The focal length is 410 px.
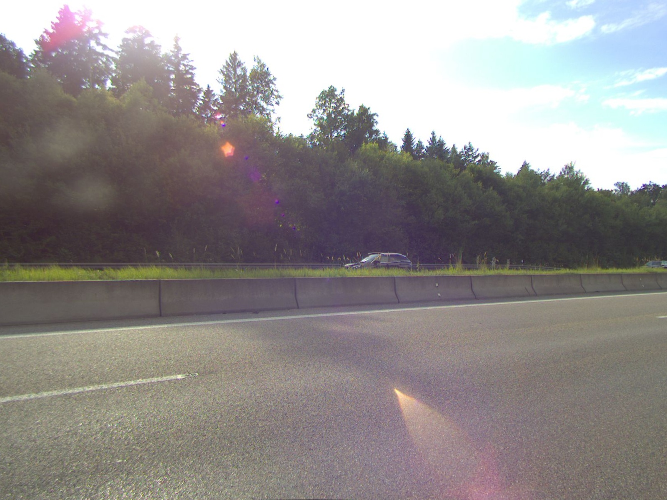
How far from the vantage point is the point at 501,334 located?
7662 millimetres

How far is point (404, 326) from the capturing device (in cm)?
833

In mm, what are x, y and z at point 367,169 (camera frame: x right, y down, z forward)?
(3160, -7384, 39667)

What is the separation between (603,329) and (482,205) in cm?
4079

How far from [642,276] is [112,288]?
2449 centimetres

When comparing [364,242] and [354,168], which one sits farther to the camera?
[364,242]

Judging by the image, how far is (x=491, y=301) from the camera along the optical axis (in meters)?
13.1

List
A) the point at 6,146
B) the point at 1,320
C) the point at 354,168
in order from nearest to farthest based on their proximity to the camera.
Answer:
the point at 1,320, the point at 6,146, the point at 354,168

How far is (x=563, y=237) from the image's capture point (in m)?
59.5

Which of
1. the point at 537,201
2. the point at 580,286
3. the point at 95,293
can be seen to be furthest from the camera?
the point at 537,201

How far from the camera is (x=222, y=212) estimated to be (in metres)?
32.9

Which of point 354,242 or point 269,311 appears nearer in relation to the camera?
point 269,311

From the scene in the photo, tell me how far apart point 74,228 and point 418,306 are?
25.2 m

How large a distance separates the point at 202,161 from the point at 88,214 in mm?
9332

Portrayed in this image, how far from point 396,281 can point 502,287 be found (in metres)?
5.01

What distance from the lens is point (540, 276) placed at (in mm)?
17165

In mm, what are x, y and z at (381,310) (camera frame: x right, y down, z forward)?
(1205, 1476, 10482)

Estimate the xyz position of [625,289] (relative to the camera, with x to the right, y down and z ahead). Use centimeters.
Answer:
(1261, 166, 1846)

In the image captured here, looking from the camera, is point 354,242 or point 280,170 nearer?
point 280,170

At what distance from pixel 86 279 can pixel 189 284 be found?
2.16 meters

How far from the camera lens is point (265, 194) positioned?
33484 millimetres

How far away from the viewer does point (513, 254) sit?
53.1 metres

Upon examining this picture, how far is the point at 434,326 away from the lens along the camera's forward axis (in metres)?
8.34
